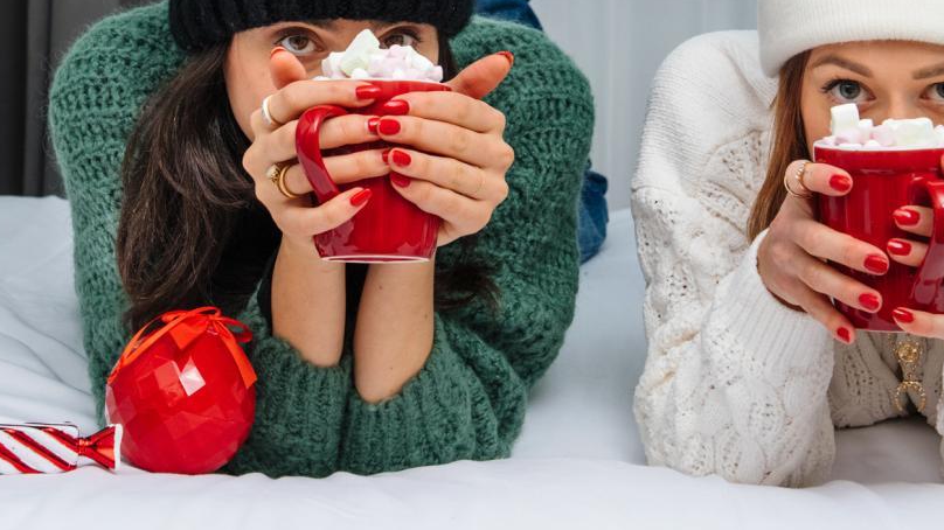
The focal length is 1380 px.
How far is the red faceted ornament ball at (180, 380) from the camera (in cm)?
97.2
